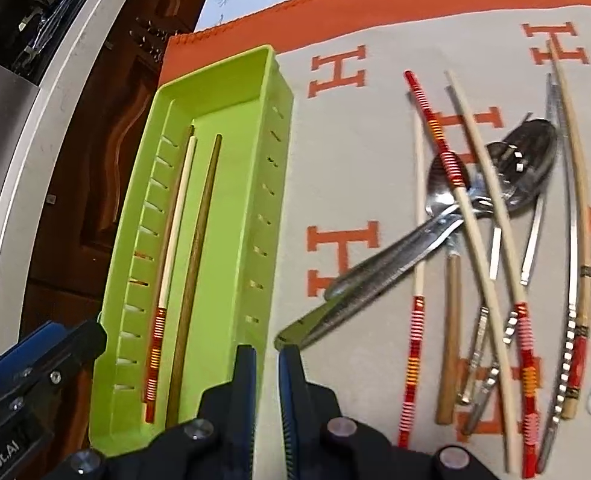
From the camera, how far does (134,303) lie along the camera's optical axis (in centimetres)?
25.6

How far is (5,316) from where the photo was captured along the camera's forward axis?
0.868 feet

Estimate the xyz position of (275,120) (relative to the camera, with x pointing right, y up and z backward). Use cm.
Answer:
(-1.3, 8.2, -24.5)

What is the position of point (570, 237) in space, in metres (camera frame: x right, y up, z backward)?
(0.151, 0.003, -0.161)

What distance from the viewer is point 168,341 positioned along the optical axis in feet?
0.842

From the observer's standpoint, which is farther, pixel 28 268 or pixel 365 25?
pixel 28 268

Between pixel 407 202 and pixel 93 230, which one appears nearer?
pixel 407 202

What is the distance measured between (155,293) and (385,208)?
181 mm

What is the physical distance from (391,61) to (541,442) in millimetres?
263

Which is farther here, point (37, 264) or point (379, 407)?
point (37, 264)

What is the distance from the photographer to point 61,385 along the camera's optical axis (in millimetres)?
129

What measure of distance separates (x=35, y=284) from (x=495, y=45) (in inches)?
18.52

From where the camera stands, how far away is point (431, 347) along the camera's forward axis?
0.592 feet

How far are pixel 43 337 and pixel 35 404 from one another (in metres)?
0.073

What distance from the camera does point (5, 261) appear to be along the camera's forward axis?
0.272 metres

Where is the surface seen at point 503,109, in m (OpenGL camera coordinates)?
(0.134, 0.084, -0.198)

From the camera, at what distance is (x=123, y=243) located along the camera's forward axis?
253 mm

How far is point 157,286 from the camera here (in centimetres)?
27.2

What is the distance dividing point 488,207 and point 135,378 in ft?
0.871

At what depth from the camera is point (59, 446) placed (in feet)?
1.006

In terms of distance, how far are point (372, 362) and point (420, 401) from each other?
0.114ft

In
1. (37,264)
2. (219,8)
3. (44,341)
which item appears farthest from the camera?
(219,8)

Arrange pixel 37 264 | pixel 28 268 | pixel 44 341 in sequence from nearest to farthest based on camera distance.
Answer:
pixel 44 341
pixel 28 268
pixel 37 264
